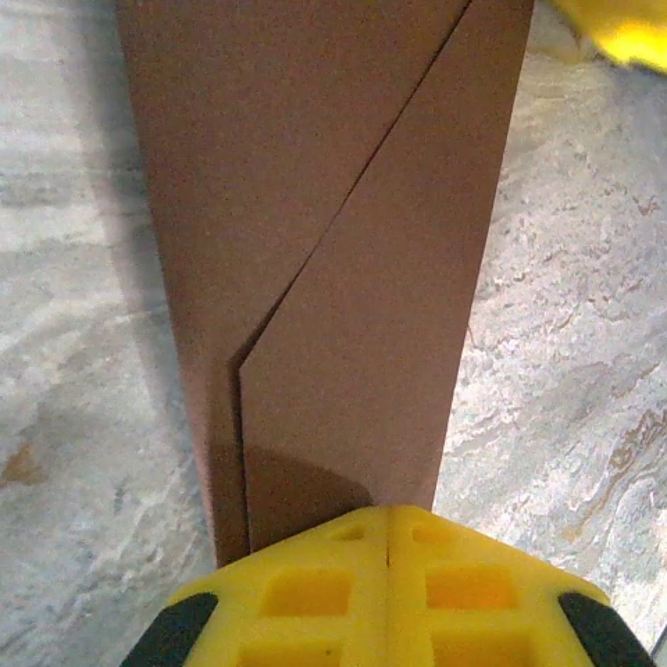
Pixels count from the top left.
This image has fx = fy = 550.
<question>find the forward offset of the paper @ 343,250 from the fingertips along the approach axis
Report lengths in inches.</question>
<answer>0.4 in</answer>
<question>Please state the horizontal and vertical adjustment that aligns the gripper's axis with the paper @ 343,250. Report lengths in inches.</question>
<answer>0.3 in to the left; 1.9 in up</answer>
